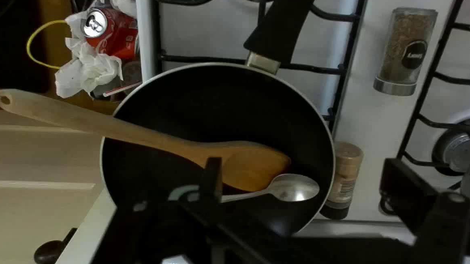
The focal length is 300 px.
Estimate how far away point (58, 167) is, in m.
0.979
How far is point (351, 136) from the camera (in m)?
0.413
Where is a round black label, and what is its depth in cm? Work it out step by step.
Pixel: (414, 54)
Opposite edges: (404, 50), (423, 57)
Size in pixels = sqrt((423 - 404)^2 + (57 - 50)^2) = 20 px
Real size: about 2.2 cm
Distance from the camera = focal length * real size / size in pixels = 300 * 2.2 / 20 = 33.0 cm
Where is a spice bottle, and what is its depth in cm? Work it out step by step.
Pixel: (349, 153)
Opposite edges: (333, 219), (350, 143)
Size in pixels = sqrt((350 - 333)^2 + (219 - 143)^2) = 78 px
Real size: about 11.1 cm
Distance from the camera = focal length * real size / size in pixels = 300 * 11.1 / 78 = 42.7 cm
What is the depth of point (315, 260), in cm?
7.5
